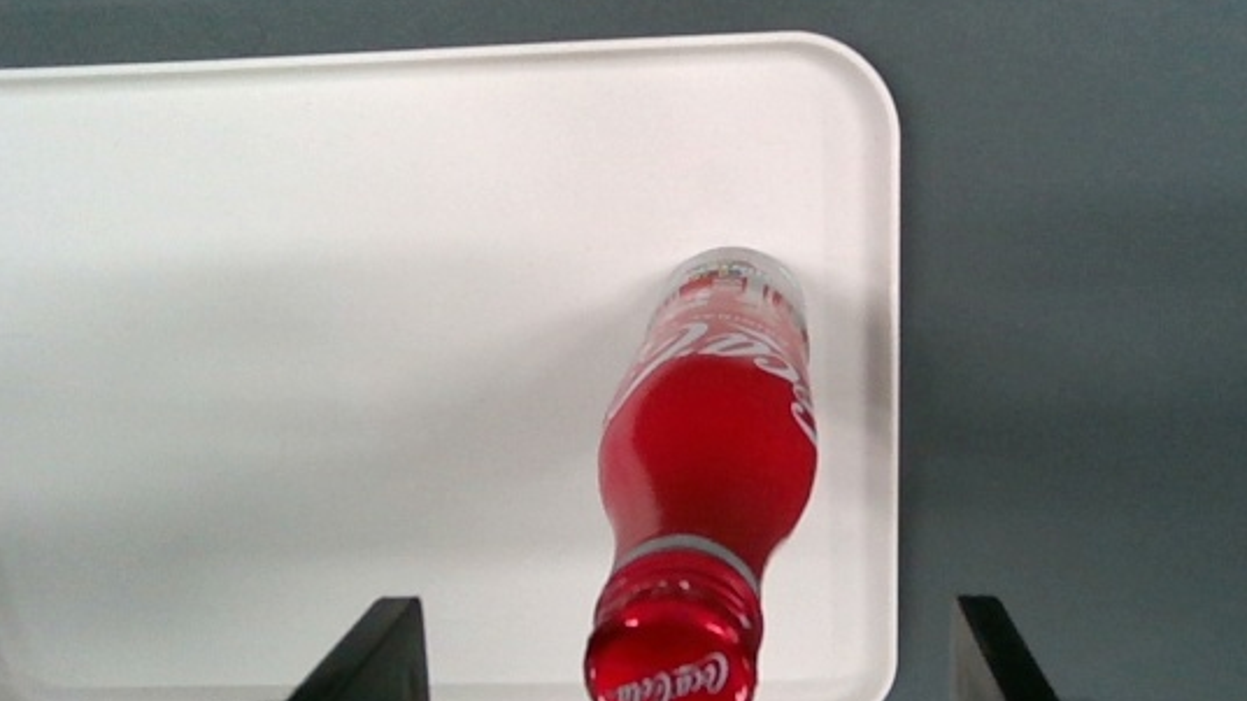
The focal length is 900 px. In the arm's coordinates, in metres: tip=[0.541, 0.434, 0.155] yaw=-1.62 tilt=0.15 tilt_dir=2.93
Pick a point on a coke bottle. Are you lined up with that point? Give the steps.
Coke bottle: pixel (706, 448)
Spot straight below the gripper: (680, 613)
Offset right in the picture: about 0.002 m
Offset up in the picture: about 0.015 m
Picture right, in the arm's axes = (cos(yaw), sin(yaw)) = (cos(-1.62), sin(-1.62)) = (-0.049, -0.999)
Picture up, in the arm's axes = (-sin(yaw), cos(yaw)) = (0.999, -0.049)
Move = offset right * picture right + offset up * picture up = 0.002 * (-0.049, -0.999) + 0.015 * (0.999, -0.049) = (0.015, -0.003) m
Target = tip + move = (0.541, 0.434) + (0.015, -0.003) = (0.556, 0.431) m
Length of the move = sqrt(0.015^2 + (-0.003)^2) = 0.015 m
Lined up (within 0.02 m)? 0.015 < 0.02, so yes
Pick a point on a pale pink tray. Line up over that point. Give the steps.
Pale pink tray: pixel (331, 331)
Spot straight below the gripper: (680, 613)
Offset right in the picture: about -0.140 m
Offset up in the picture: about 0.001 m
Picture right, in the arm's axes = (cos(yaw), sin(yaw)) = (cos(-1.62), sin(-1.62)) = (-0.049, -0.999)
Picture up, in the arm's axes = (-sin(yaw), cos(yaw)) = (0.999, -0.049)
Move = offset right * picture right + offset up * picture up = -0.140 * (-0.049, -0.999) + 0.001 * (0.999, -0.049) = (0.008, 0.140) m
Target = tip + move = (0.541, 0.434) + (0.008, 0.140) = (0.549, 0.574) m
Length of the move = sqrt(0.008^2 + 0.140^2) = 0.140 m
Lined up to begin with (within 0.02 m)? 0.140 >= 0.02, so no
